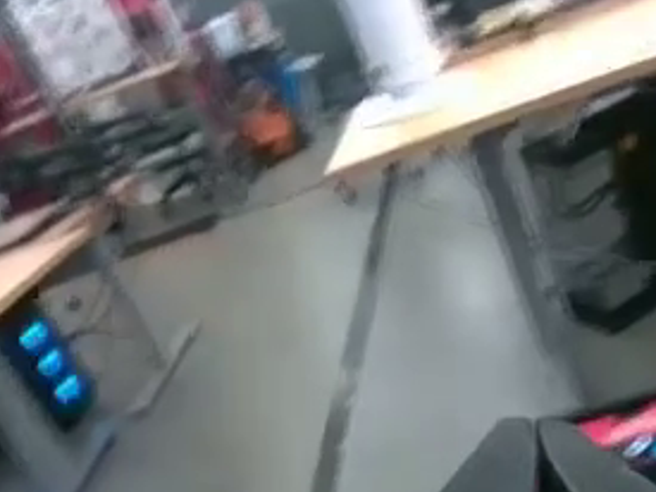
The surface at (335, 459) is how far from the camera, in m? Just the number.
2.01

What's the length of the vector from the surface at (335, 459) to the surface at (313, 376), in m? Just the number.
0.52

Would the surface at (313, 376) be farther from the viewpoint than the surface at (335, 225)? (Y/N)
N

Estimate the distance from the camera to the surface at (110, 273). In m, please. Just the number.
2.96

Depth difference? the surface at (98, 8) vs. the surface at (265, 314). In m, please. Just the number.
1.88

